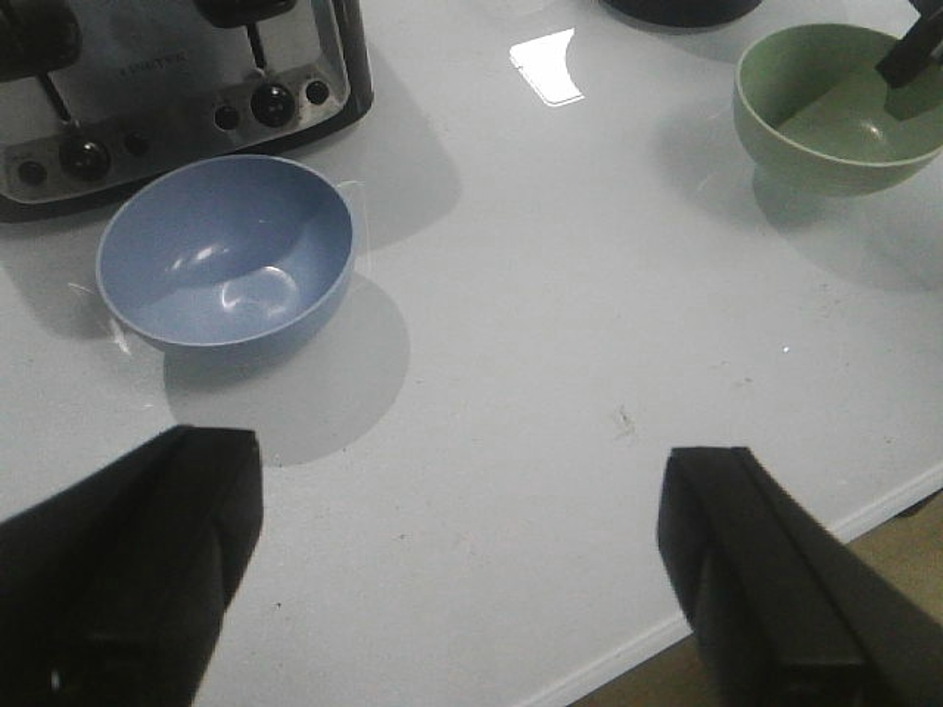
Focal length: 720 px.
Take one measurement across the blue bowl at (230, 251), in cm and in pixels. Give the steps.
Actual size ≈ 12.9 cm
Edges: (98, 266), (353, 236)
Size in pixels = √((353 − 98)² + (266 − 236)²) = 257 px
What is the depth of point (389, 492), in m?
0.362
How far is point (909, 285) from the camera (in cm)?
44.3
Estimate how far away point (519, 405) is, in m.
0.391
